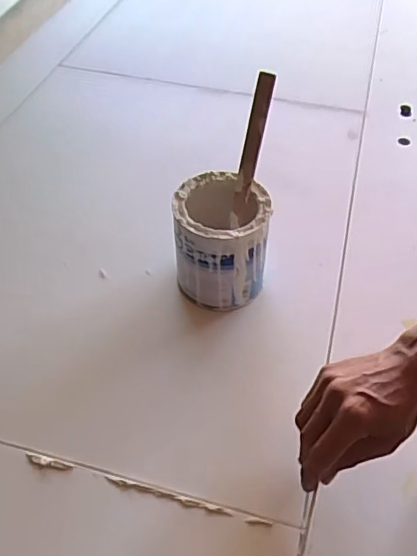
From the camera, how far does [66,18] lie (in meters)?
1.288

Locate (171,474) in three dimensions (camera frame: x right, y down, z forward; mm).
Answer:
(-35, 189, 534)

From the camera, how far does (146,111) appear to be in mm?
1029

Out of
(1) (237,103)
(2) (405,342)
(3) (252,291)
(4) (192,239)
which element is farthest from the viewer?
(1) (237,103)

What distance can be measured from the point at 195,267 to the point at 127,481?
23.3 cm

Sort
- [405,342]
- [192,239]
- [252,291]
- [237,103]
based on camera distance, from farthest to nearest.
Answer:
[237,103] → [252,291] → [192,239] → [405,342]

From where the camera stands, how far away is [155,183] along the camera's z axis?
109.2 centimetres

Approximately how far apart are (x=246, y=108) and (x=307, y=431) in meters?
0.707

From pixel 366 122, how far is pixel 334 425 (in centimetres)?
62.8

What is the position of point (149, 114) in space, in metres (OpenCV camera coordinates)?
(-0.115, -0.321, 1.034)

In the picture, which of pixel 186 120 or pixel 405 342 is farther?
pixel 186 120

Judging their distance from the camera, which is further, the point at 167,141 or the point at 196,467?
the point at 167,141

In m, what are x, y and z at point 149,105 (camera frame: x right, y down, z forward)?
(-0.115, -0.335, 1.019)

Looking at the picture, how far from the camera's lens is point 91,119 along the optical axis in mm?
1001

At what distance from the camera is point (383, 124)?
2.978 ft

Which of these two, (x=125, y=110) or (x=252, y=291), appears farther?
(x=125, y=110)

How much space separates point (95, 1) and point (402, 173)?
903 millimetres

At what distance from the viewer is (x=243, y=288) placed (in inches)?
25.16

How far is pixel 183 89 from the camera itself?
99.4 cm

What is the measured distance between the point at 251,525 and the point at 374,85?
2.697ft

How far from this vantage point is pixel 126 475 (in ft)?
1.760

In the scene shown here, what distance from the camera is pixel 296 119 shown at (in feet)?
3.062

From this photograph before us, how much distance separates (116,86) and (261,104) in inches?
20.16
